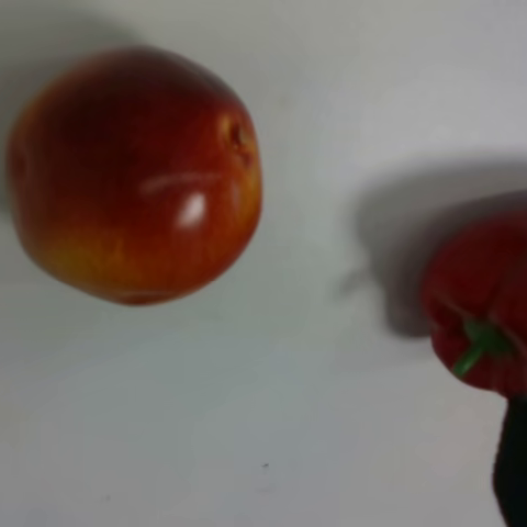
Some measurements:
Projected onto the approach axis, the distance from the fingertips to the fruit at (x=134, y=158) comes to 5.2 cm.
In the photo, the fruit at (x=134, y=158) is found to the left of the gripper.
